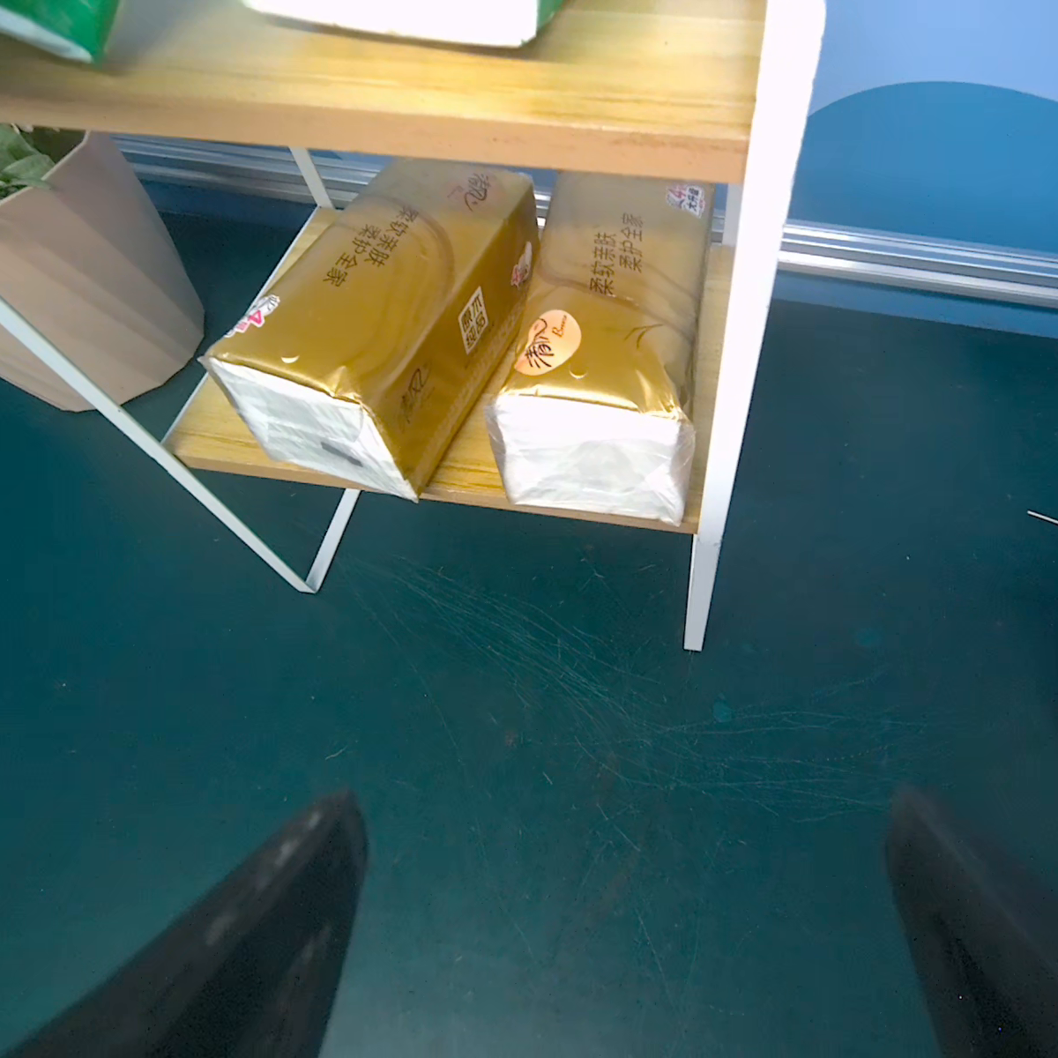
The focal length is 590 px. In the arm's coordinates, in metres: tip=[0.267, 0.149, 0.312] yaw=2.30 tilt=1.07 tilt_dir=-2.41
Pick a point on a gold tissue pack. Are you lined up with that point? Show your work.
Gold tissue pack: pixel (591, 428)
Going straight down, the gripper lands at: (623, 922)
Gap right in the picture ~ -0.012 m
Gap up in the picture ~ 0.145 m
Picture right, in the arm's axes = (cos(yaw), sin(yaw)) = (cos(2.30), sin(2.30)) = (-0.666, 0.746)
Picture up, in the arm's axes = (-sin(yaw), cos(yaw)) = (-0.746, -0.666)
Move = gap right * picture right + gap up * picture up = -0.012 * (-0.666, 0.746) + 0.145 * (-0.746, -0.666) = (-0.100, -0.106) m
New position = tip + move = (0.267, 0.149) + (-0.100, -0.106) = (0.167, 0.043) m
Length of the move = sqrt((-0.100)**2 + (-0.106)**2) = 0.146 m
Lined up (within 0.02 m)? 0.146 >= 0.02, so no
